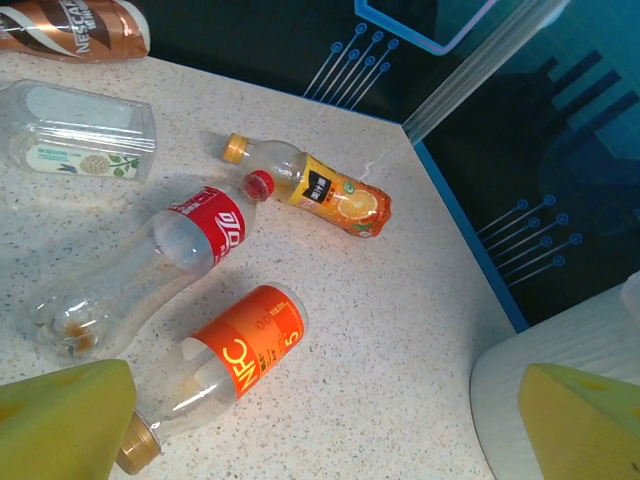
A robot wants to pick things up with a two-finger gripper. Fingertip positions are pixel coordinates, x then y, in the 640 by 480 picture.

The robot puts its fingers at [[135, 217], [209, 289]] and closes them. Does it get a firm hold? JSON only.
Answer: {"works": true}

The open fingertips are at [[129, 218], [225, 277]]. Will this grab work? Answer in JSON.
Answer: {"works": true}

